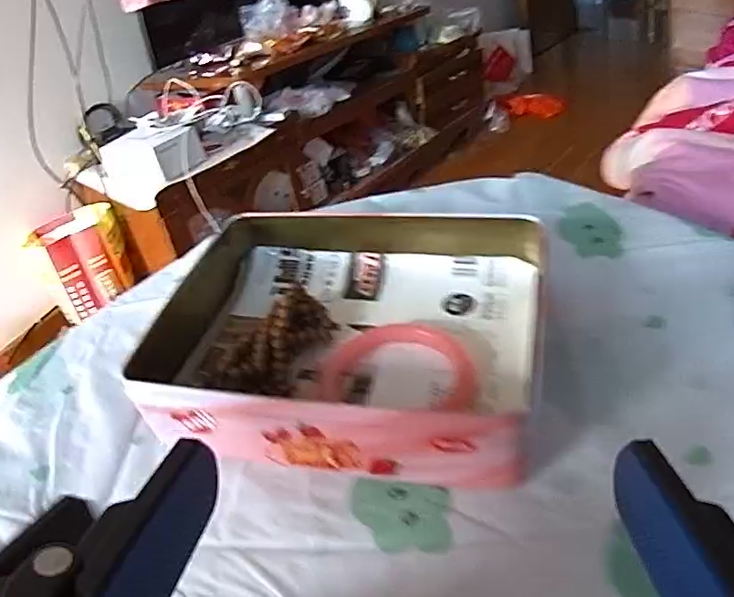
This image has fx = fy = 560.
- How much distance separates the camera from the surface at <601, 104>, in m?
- 2.241 m
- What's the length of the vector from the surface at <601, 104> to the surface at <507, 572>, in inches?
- 97.3 in
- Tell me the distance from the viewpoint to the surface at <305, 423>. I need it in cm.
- 23.0 cm
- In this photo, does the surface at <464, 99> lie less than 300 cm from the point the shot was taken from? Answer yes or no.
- Yes
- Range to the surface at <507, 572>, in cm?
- 19.4 cm
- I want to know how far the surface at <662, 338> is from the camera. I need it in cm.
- 27.0 cm
